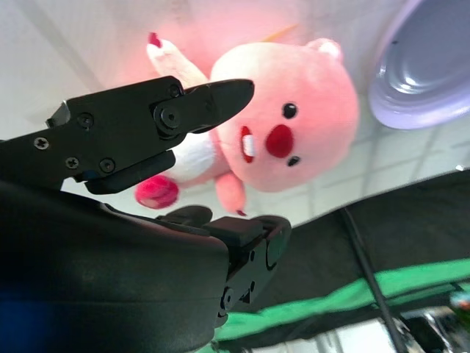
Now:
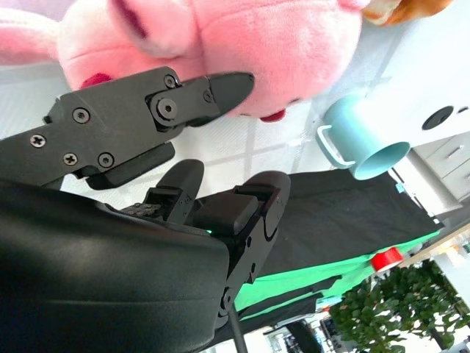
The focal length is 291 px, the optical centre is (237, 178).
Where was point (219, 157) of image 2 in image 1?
[396, 161]
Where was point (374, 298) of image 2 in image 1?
out of view
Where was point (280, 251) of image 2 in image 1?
[425, 243]
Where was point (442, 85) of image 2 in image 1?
out of view
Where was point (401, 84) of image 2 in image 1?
out of view
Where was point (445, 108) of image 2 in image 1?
out of view
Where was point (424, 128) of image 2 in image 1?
out of view
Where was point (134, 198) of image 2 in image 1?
[314, 200]
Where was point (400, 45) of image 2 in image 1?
out of view
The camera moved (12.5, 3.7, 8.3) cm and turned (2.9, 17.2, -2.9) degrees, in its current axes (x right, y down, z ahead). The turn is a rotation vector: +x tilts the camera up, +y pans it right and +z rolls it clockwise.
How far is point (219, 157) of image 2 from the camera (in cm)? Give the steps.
In image 1: (396, 161)
Lens distortion: small
Corrected for the turn = (396, 161) rotated by (-2.9, -17.2, 2.9) degrees = (296, 182)
Parallax in x = 296 - 219 = 77 px
Pixels from centre = 296 - 237 = 59 px
Depth = (focal length × move right - pixels from centre × move ahead) / parallax = (291 × 12.5 - 59 × 8.3) / 77 = (3637.5 - 489.7) / 77 = 3147.8 / 77 = 40.9 cm
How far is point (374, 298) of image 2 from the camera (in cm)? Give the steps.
In image 1: out of view, so can't triangulate
Depth ≈ 371.9 cm
